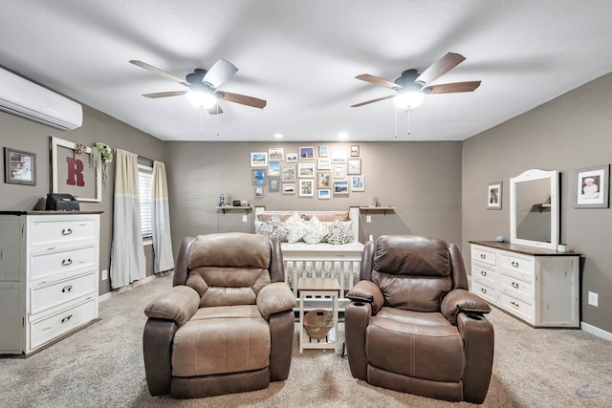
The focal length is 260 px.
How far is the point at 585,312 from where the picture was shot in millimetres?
2811

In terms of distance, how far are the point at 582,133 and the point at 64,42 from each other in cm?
503

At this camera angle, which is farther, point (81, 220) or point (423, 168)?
point (423, 168)

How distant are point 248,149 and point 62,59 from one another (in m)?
3.07

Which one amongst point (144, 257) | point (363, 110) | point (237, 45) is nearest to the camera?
point (237, 45)

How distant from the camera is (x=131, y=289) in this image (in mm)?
4109

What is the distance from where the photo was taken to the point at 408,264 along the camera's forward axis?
237 centimetres

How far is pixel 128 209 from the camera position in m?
4.00

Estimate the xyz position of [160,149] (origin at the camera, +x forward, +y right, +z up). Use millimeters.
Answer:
(5164, -2844, 1063)

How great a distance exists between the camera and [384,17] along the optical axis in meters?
1.84

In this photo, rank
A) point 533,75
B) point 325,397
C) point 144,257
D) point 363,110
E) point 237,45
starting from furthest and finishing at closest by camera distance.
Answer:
point 144,257, point 363,110, point 533,75, point 237,45, point 325,397

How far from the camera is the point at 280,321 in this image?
6.20ft

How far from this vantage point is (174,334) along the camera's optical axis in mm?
1780

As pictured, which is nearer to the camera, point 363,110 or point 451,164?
point 363,110

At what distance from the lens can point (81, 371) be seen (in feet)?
6.95

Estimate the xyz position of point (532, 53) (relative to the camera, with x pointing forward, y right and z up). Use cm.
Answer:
(227, 194, 129)

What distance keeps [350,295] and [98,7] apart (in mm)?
2663

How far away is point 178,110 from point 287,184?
2318 mm

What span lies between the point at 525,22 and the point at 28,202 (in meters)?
4.68

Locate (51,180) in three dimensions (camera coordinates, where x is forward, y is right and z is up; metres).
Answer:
(2.96, -2.85, 0.27)

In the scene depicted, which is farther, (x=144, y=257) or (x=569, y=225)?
(x=144, y=257)

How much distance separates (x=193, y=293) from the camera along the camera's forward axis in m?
2.18

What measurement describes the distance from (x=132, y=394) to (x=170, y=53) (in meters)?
2.67
